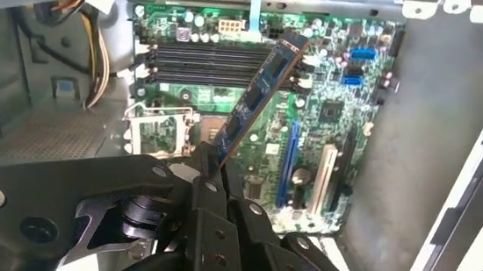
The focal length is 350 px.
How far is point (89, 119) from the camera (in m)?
0.306
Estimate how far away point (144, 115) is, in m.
0.333
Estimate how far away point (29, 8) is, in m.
0.311
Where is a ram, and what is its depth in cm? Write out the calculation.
Location: (258, 96)
Opposite edges: (219, 155), (298, 34)
Span in the image = √((298 - 219)² + (155 - 34)²) = 145 px
Real span ≈ 5.9 cm
Distance from the camera = focal length × real span / span in the image = 350 × 5.9 / 145 = 14.2 cm
